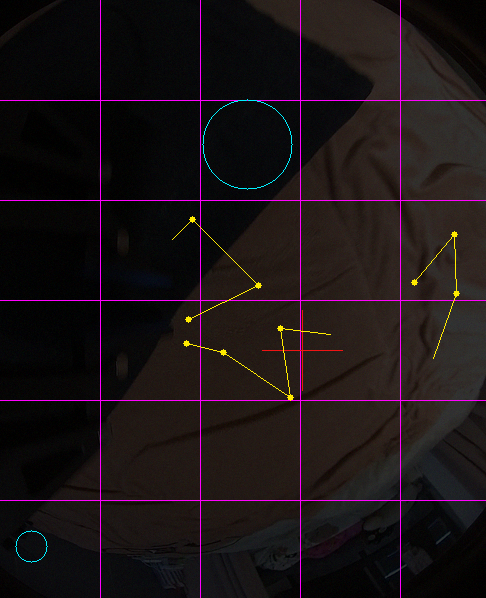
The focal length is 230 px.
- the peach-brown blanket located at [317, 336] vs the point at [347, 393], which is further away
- The point at [347, 393]
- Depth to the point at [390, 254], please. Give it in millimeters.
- 164 millimeters
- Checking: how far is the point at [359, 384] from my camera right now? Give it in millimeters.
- 220 millimeters
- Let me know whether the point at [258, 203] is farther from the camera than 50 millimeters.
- Yep
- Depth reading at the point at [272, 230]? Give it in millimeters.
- 126 millimeters
